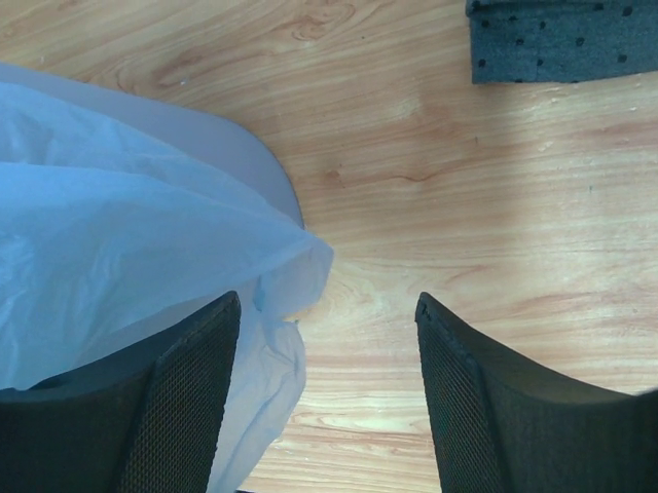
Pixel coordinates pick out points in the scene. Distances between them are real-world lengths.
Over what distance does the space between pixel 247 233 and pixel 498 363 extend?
0.16 m

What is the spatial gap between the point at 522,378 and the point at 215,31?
33.0 centimetres

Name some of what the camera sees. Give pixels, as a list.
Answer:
- bag (272, 277)

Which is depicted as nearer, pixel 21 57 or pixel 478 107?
pixel 478 107

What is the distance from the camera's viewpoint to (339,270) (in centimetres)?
31.7

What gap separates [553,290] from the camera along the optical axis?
260mm

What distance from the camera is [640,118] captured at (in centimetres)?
22.7

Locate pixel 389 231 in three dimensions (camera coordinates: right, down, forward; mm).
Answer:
(41, -10, 297)

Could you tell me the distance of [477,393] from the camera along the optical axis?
0.08 metres

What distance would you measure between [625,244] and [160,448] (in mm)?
255

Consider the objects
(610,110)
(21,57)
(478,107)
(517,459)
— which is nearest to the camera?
(517,459)

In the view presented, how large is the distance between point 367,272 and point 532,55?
0.17 metres

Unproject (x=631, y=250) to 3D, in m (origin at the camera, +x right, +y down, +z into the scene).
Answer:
(0.169, 0.002, 0.239)

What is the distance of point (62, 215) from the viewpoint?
149 millimetres

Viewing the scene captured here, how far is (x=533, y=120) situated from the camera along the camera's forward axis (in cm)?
24.9

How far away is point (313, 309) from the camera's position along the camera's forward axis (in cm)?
33.2

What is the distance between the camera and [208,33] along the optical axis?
328mm

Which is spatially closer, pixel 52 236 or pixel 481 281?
pixel 52 236
